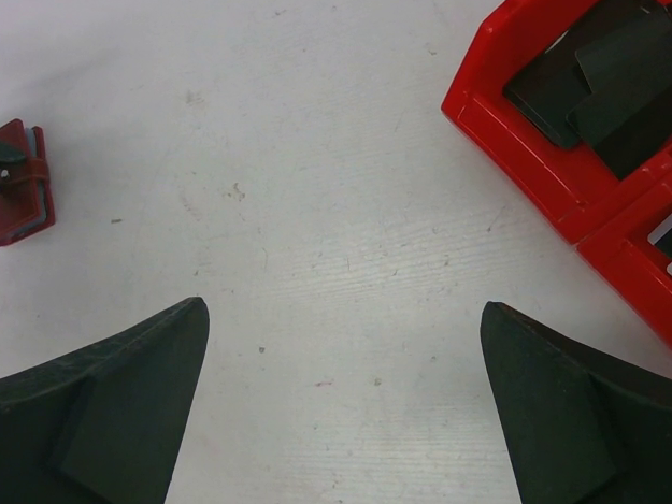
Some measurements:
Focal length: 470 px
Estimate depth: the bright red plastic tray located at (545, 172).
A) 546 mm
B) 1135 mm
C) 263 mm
C

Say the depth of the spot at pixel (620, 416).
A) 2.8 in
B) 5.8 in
A

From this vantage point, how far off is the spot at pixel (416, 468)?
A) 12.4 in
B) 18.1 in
A

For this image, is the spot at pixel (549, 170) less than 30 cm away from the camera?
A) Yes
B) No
A

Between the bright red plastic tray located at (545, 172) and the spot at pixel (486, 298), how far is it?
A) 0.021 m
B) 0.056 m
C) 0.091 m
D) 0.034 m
C

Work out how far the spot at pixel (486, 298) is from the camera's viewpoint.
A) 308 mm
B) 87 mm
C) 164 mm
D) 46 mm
A

